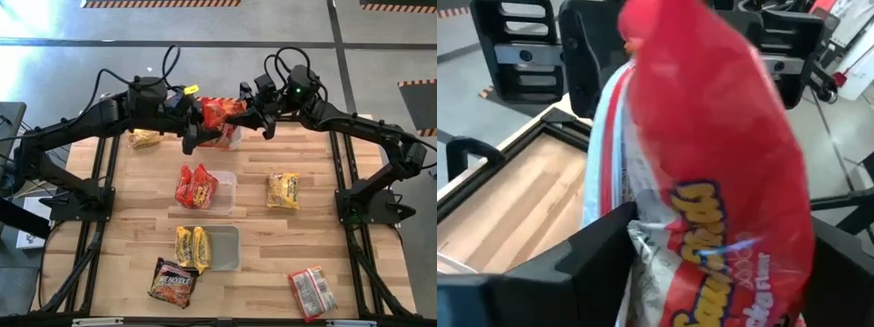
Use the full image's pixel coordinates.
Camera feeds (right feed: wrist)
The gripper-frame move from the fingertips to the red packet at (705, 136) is 0.2 in to the left, 1.6 in up and 1.4 in back.
